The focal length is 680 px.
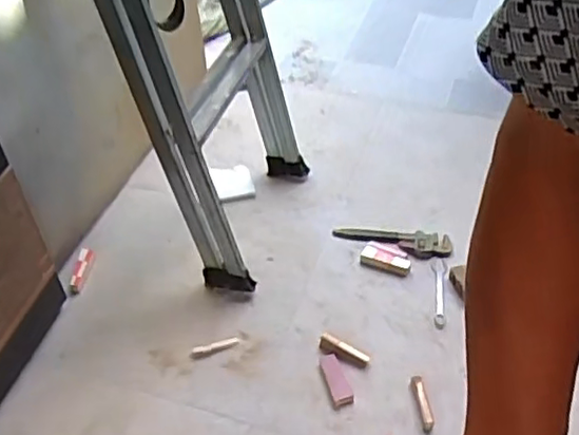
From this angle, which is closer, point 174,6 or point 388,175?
point 174,6

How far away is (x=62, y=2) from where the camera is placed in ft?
4.923

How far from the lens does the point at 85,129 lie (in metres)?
1.549

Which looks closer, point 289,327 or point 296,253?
point 289,327

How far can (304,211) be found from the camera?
177.5 centimetres

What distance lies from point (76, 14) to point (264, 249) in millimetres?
670

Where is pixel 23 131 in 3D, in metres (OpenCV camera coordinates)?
(-0.545, -0.174, 1.412)

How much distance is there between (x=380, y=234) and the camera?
1.725 metres

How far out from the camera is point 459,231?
67.58 inches

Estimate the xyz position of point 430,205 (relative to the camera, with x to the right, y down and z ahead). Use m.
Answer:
(0.372, -0.030, 1.791)

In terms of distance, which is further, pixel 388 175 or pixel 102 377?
pixel 388 175

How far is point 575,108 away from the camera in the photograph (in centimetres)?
32.2

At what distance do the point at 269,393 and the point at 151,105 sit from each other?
0.627 meters

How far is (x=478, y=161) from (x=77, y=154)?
1.077 metres

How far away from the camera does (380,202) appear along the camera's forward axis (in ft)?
5.908

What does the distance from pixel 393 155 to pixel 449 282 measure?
49.6cm

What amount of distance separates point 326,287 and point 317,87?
2.948ft

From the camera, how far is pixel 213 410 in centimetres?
137.2

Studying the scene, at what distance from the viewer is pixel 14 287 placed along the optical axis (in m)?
1.322

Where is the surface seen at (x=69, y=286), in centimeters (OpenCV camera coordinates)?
(-51.1, 16.1, 156.4)

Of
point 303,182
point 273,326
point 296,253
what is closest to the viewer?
point 273,326

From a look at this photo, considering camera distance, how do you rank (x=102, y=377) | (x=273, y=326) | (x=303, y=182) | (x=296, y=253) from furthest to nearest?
(x=303, y=182)
(x=296, y=253)
(x=273, y=326)
(x=102, y=377)

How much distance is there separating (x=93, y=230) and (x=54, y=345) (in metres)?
0.358
